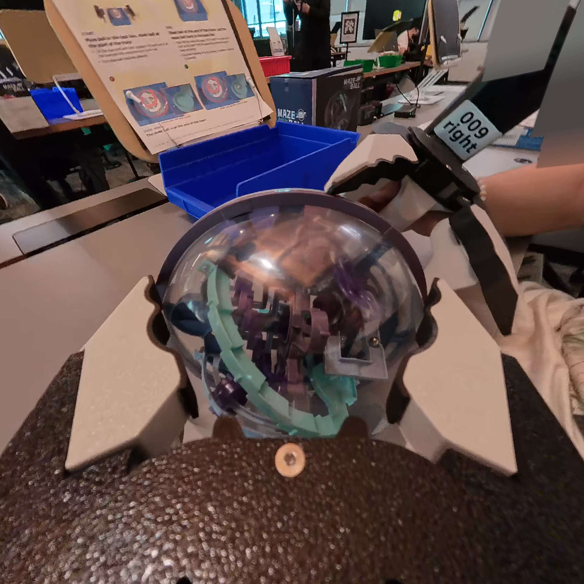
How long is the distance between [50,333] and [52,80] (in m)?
1.633

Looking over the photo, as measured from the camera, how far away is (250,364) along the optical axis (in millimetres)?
112

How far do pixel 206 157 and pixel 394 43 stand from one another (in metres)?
4.878

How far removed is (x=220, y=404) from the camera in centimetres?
12.3

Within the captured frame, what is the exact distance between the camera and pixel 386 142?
15.4 cm

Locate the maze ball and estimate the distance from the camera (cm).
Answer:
(292, 316), 11.6 cm

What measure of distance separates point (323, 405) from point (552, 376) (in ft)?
0.894

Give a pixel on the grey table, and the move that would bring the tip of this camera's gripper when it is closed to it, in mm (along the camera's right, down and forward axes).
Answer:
[79,268], offset (-316, -20, 211)

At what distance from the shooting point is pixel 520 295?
348 millimetres

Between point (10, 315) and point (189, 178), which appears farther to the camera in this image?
point (189, 178)

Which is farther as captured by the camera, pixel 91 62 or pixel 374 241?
pixel 91 62

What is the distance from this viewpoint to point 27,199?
7.509ft

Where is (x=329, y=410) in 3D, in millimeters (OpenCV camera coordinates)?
(19, 58, 120)

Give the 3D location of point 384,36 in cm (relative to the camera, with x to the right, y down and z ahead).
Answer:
(107.4, -297.6, 285.9)

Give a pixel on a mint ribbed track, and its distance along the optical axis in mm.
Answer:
[234,357], 108 mm

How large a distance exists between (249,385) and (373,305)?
7.2 cm

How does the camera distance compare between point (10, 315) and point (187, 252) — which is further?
point (10, 315)

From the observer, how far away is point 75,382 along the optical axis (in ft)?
0.228

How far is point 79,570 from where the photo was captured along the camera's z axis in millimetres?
37

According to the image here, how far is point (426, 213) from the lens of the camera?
21.1 centimetres
